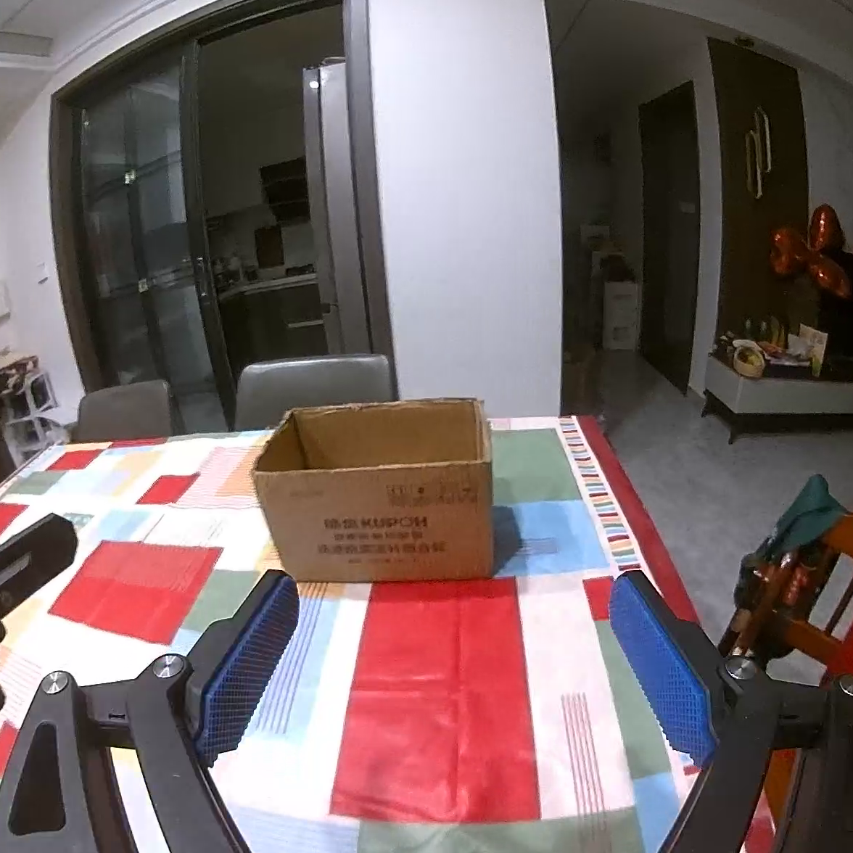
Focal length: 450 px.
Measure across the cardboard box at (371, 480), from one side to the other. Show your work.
Actual size ≈ 20.5 cm
Edge pixels: (370, 405), (374, 580)
Apparent size = √((374 - 370)² + (580 - 405)²) = 175 px
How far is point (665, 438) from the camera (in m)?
2.21
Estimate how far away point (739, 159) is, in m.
1.69
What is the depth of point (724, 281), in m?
2.06
